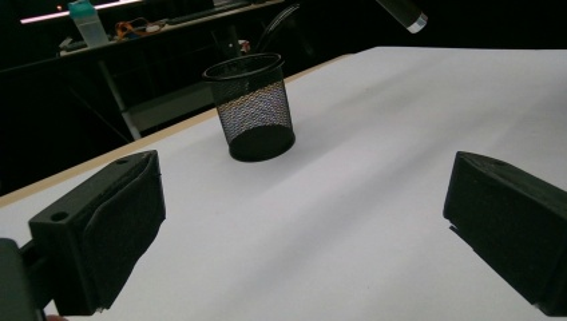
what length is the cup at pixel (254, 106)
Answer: 11.9 cm.
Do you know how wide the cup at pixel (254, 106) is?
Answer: 7.8 cm.
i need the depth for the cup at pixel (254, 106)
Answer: 30.2 cm.
